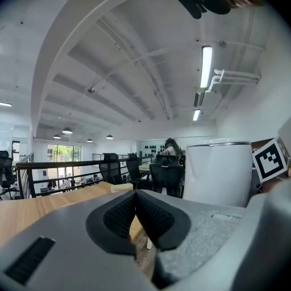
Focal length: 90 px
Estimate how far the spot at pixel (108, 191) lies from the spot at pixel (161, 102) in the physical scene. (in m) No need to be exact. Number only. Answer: 3.9
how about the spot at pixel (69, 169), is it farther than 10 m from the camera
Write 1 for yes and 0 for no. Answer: 0
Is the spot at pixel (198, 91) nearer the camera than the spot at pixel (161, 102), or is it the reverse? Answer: spot at pixel (198, 91)
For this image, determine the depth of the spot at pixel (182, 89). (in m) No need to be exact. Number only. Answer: 2.8
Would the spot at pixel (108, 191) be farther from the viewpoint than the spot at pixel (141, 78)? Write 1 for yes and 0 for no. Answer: 0
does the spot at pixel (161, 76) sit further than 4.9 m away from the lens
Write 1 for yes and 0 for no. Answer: 0
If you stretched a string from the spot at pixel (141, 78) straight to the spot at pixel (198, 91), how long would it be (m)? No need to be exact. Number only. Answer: 1.9
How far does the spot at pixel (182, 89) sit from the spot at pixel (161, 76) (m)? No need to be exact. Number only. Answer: 1.1
